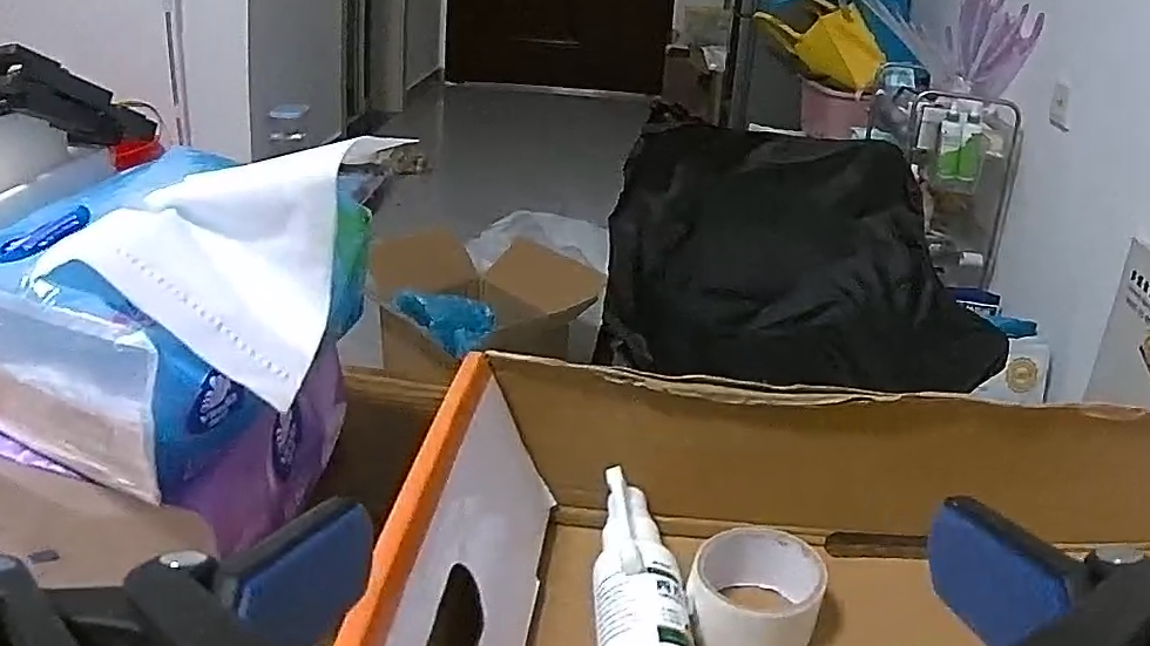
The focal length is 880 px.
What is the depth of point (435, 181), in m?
3.035
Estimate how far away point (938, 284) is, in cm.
127.9
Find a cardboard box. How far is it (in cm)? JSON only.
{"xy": [471, 626], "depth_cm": 22.8}
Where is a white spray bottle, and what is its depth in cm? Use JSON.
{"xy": [641, 605], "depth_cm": 24.6}
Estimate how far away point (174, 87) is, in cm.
231.0
